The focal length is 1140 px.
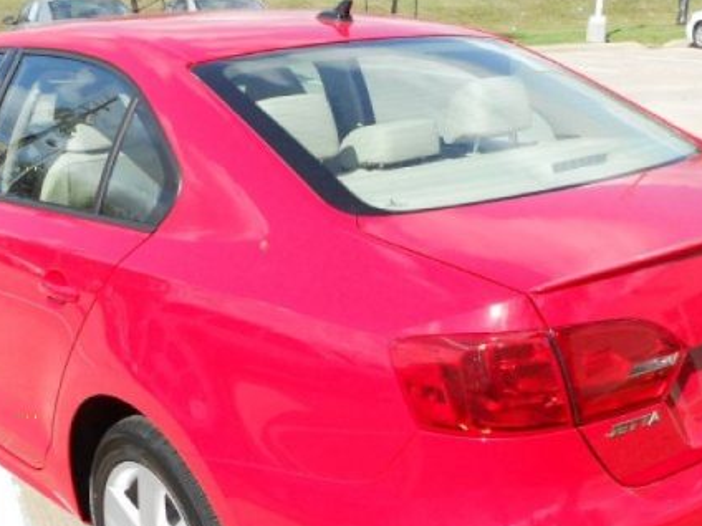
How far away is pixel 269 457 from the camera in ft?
7.95

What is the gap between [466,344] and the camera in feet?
7.03

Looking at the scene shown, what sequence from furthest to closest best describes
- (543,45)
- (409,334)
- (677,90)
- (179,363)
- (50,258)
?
(543,45) → (677,90) → (50,258) → (179,363) → (409,334)

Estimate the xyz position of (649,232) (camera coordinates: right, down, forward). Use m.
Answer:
(0.64, -0.06, 2.45)

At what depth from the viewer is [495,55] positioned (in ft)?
12.1

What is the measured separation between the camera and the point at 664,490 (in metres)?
2.32

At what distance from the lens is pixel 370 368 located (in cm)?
222

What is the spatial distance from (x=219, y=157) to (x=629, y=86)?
52.7 ft

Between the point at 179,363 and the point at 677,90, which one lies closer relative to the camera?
the point at 179,363

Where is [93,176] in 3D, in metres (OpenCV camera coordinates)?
(-0.71, -0.24, 3.13)

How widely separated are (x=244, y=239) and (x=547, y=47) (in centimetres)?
2594

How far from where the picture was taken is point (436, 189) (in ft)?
9.10

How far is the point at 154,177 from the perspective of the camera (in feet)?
9.56

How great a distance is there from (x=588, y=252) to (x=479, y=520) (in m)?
0.59

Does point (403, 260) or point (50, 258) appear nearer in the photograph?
point (403, 260)

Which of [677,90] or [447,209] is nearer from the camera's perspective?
[447,209]

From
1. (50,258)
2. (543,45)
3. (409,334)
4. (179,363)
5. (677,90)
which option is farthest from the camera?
(543,45)

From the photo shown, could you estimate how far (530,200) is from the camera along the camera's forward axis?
268 centimetres

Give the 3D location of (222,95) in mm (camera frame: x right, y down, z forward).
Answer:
(-326, -425, 2920)

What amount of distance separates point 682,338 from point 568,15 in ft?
126

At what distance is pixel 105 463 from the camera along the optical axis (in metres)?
3.02

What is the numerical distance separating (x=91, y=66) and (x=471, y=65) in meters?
1.14

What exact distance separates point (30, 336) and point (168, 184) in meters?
0.70
